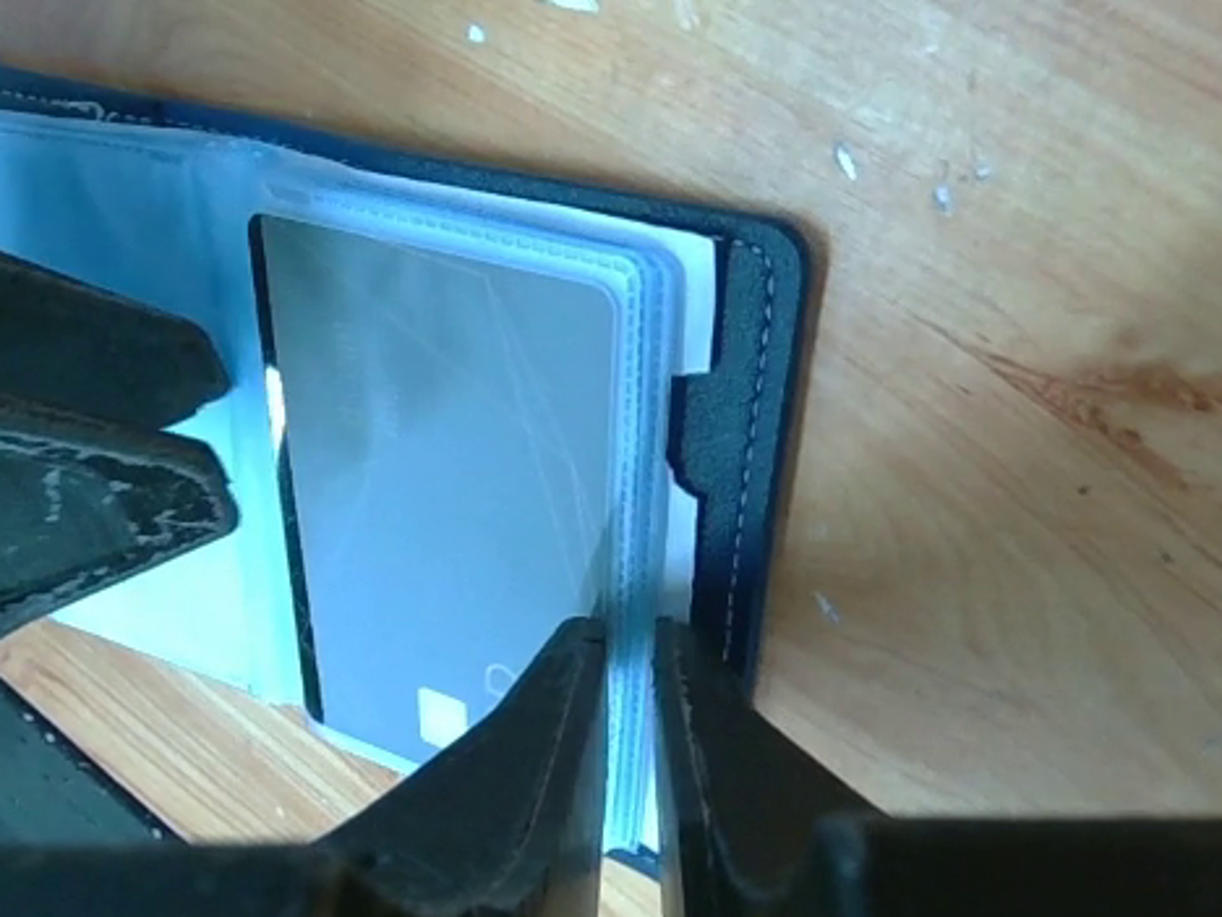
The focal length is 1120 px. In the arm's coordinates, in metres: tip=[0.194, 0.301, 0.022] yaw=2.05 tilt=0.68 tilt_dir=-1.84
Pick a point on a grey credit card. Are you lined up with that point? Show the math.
Grey credit card: pixel (442, 468)
Spot straight below the gripper: (632, 609)
Offset right in the image ≈ -0.026 m
Offset up in the image ≈ 0.020 m
Image right, in the arm's axes = (cos(yaw), sin(yaw)) = (cos(2.05), sin(2.05)) = (-0.461, 0.887)
Image up, in the arm's axes = (-sin(yaw), cos(yaw)) = (-0.887, -0.461)
Move = offset right × image right + offset up × image up = -0.026 × (-0.461, 0.887) + 0.020 × (-0.887, -0.461) = (-0.006, -0.032) m
Target = tip + move = (0.194, 0.301) + (-0.006, -0.032) = (0.188, 0.269) m
Length of the move = √((-0.006)² + (-0.032)²) = 0.033 m
Lined up (within 0.02 m)? 0.033 ≥ 0.02, so no
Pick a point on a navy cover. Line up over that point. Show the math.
Navy cover: pixel (753, 414)
Spot straight below the gripper: (632, 609)
Offset right in the image ≈ 0.019 m
Offset up in the image ≈ 0.034 m
Image right, in the arm's axes = (cos(yaw), sin(yaw)) = (cos(2.05), sin(2.05)) = (-0.461, 0.887)
Image up, in the arm's axes = (-sin(yaw), cos(yaw)) = (-0.887, -0.461)
Move = offset right × image right + offset up × image up = 0.019 × (-0.461, 0.887) + 0.034 × (-0.887, -0.461) = (-0.039, 0.001) m
Target = tip + move = (0.194, 0.301) + (-0.039, 0.001) = (0.155, 0.302) m
Length of the move = √((-0.039)² + 0.001²) = 0.039 m
Lined up before moving (within 0.02 m)? 0.039 ≥ 0.02, so no
